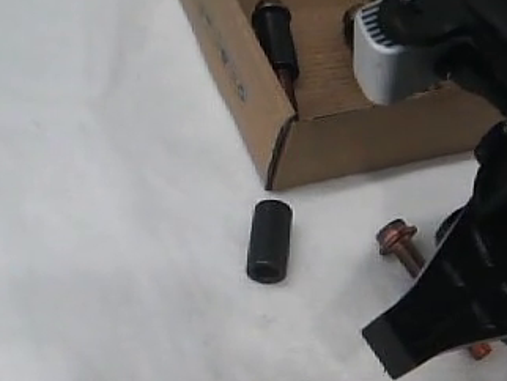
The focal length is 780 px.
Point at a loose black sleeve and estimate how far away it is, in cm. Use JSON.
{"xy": [270, 243], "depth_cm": 33.4}
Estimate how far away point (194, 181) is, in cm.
35.5
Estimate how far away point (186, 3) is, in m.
0.40
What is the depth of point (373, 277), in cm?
35.5
